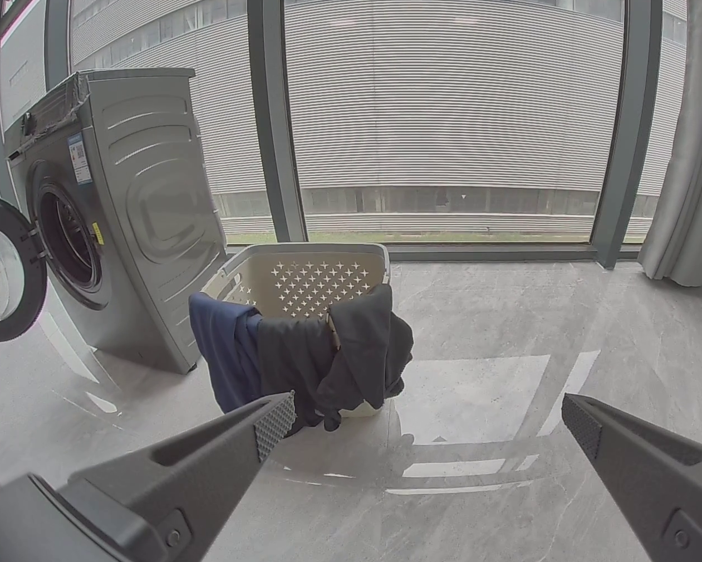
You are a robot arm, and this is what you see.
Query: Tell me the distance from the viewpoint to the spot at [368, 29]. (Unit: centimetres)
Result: 85.8
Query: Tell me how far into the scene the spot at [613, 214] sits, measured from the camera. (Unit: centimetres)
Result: 90.7
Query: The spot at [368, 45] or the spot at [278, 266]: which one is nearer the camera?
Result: spot at [278, 266]
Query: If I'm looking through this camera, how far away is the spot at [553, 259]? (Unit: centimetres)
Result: 112.6
